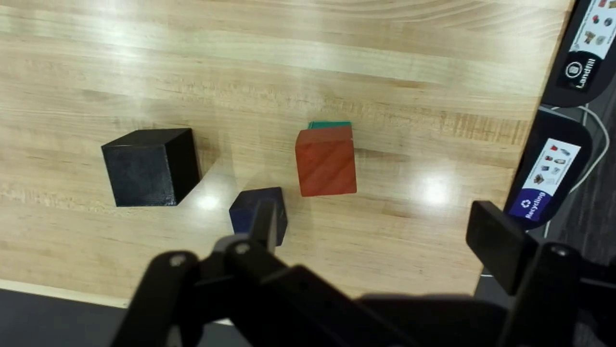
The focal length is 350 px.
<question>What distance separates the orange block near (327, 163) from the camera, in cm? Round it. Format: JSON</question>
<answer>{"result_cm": 29}</answer>
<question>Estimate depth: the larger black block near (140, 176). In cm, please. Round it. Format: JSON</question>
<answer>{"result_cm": 35}</answer>
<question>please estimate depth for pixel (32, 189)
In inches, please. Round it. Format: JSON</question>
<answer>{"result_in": 18}</answer>
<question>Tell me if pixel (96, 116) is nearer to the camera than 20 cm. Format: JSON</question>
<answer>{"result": false}</answer>
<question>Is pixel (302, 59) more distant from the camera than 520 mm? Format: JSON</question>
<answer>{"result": false}</answer>
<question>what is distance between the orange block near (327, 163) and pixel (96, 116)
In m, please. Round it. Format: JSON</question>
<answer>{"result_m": 0.29}</answer>
